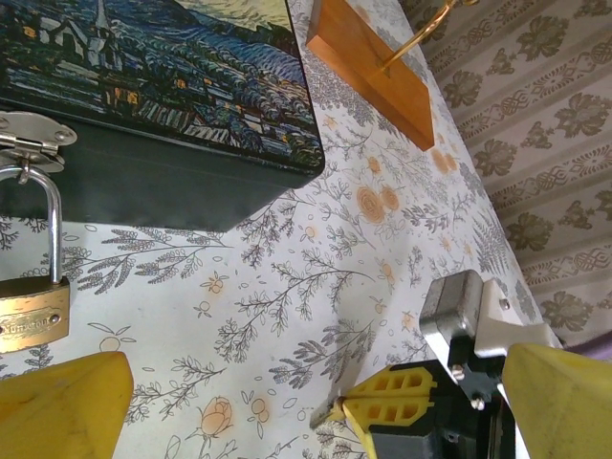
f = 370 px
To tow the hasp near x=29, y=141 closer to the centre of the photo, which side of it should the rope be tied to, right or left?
right
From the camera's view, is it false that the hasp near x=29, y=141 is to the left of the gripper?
no
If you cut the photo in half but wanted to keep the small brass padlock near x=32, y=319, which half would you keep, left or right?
left
